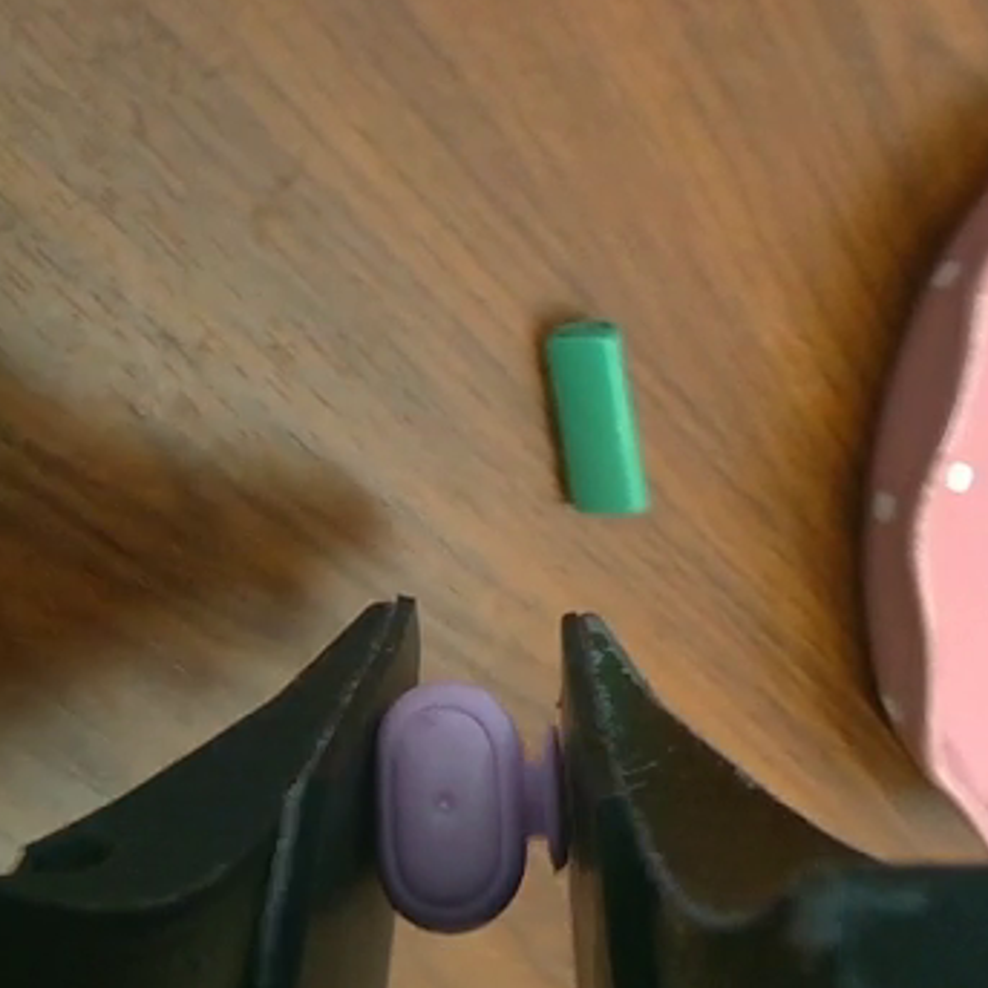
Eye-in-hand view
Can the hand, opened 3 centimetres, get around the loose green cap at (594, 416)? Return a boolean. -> True
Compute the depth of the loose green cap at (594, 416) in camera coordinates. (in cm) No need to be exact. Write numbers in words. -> Eighteen centimetres.
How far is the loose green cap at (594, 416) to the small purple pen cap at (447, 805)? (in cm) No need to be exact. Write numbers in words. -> Eight centimetres.
